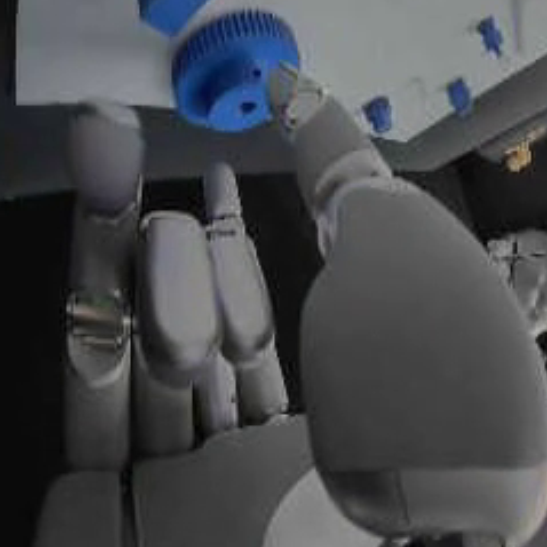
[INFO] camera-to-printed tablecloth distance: Printed tablecloth not visible.
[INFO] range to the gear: 11.2 centimetres.
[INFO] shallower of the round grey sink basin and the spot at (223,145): Not in frame.
